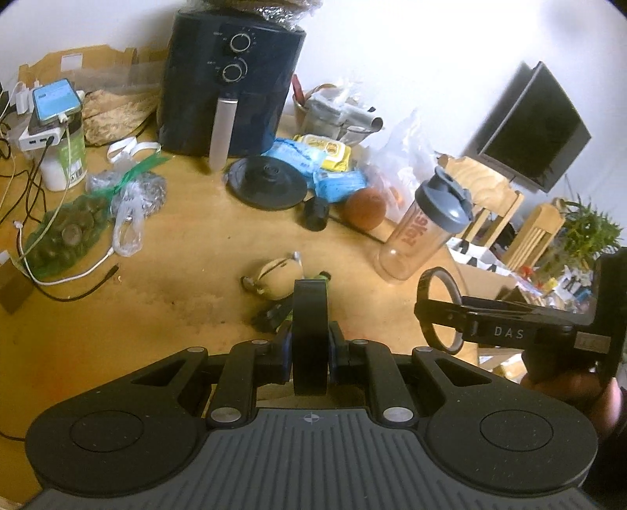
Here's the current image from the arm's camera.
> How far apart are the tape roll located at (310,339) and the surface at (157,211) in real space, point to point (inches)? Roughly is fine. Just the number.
16
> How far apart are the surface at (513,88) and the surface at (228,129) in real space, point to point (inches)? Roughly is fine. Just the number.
49
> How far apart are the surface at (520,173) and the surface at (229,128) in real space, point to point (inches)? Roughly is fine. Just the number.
60
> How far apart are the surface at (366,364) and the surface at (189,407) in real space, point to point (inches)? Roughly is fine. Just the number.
2
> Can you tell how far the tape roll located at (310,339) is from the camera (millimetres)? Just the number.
119
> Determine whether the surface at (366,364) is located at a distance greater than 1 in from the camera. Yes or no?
Yes.
